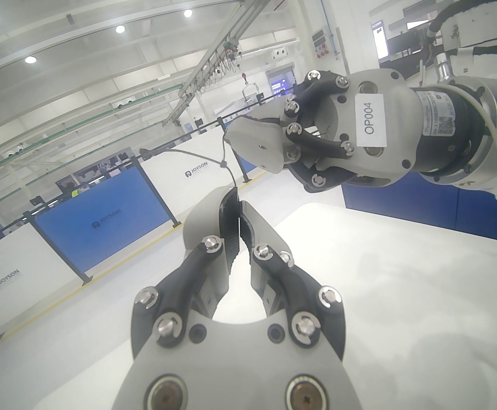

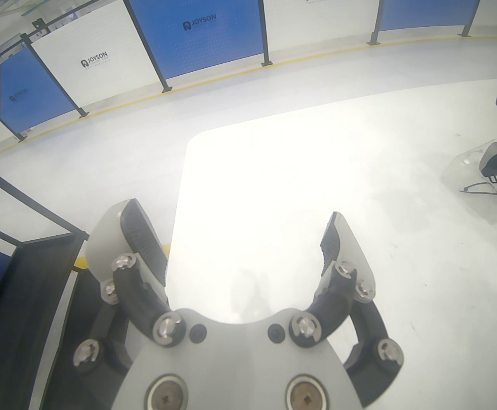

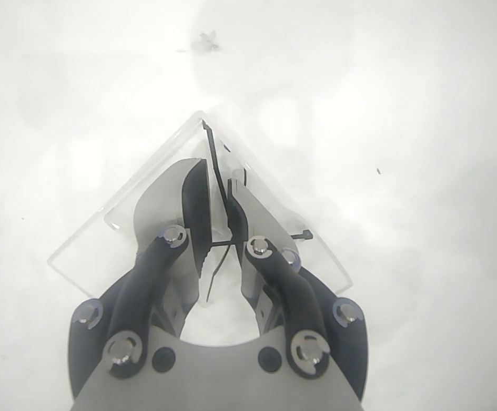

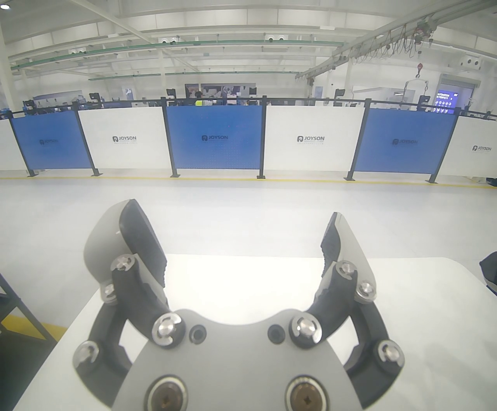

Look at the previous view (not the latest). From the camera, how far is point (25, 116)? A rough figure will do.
0.1 m

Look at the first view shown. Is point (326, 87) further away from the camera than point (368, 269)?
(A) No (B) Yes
A

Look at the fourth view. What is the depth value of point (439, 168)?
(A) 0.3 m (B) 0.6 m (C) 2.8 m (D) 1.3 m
C

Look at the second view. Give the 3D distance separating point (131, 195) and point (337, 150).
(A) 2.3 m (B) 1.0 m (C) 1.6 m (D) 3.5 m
C

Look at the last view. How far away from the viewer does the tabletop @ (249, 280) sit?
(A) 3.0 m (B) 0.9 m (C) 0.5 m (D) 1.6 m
C

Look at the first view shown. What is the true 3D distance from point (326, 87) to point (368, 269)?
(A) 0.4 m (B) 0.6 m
A

